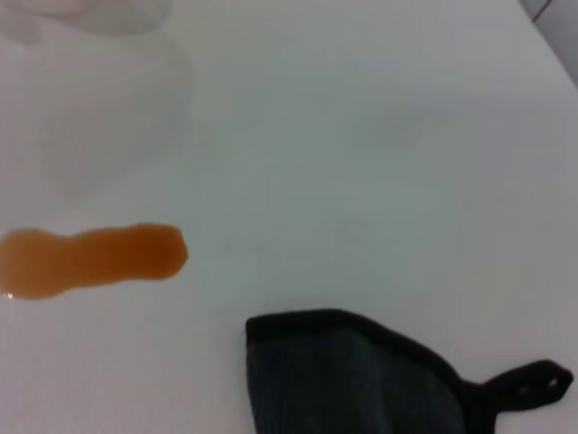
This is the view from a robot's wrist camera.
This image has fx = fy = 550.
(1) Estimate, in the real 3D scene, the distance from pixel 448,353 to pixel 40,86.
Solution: 22.1 cm
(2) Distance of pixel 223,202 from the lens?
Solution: 25.2 cm
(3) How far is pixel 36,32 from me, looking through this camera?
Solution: 26.7 cm
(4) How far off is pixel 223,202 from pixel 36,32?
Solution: 12.5 cm
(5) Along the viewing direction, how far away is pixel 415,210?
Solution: 28.4 cm
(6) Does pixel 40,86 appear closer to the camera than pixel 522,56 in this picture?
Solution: yes
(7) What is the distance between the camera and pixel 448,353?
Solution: 24.6 cm
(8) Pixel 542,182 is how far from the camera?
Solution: 32.3 cm
